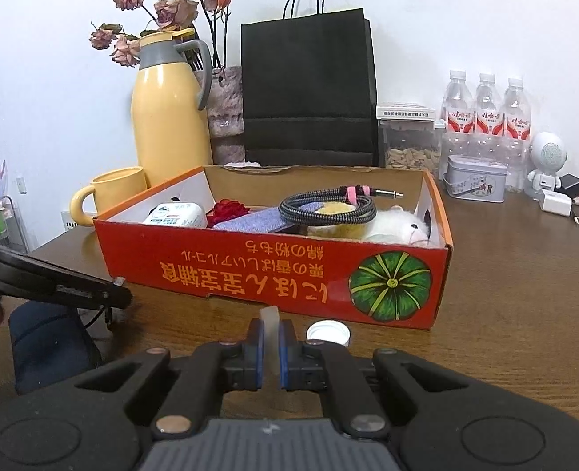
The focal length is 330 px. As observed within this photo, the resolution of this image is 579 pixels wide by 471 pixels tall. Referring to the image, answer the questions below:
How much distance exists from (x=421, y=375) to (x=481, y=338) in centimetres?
18.6

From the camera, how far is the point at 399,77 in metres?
0.59

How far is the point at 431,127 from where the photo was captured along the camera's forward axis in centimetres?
48.9

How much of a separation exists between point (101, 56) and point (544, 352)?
3.873 feet

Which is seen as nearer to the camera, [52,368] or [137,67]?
[52,368]

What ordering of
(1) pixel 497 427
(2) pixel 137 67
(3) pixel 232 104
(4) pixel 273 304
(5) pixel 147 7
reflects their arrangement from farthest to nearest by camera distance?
1. (2) pixel 137 67
2. (5) pixel 147 7
3. (3) pixel 232 104
4. (4) pixel 273 304
5. (1) pixel 497 427

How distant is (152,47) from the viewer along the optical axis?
0.47 metres

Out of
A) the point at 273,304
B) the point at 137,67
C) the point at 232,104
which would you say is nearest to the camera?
the point at 273,304

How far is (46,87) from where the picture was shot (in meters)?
0.93

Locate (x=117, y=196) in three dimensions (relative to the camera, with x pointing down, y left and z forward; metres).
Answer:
(-0.063, 0.269, 0.470)

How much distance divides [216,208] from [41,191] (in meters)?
1.27

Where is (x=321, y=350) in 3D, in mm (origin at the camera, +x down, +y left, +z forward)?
(34, -9, 93)

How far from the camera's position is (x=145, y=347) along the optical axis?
229 mm

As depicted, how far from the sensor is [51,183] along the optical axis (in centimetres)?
111.8

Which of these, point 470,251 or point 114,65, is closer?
point 470,251

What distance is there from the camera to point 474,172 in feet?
1.60

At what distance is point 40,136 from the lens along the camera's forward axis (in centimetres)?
103.8

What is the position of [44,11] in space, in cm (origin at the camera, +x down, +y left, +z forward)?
(-88.3, 92.2, 78.7)

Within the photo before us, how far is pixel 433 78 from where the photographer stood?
22.28 inches

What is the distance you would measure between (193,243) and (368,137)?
403 mm

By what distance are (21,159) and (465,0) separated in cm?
174.2

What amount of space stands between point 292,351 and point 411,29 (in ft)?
2.21

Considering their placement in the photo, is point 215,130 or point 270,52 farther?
point 215,130
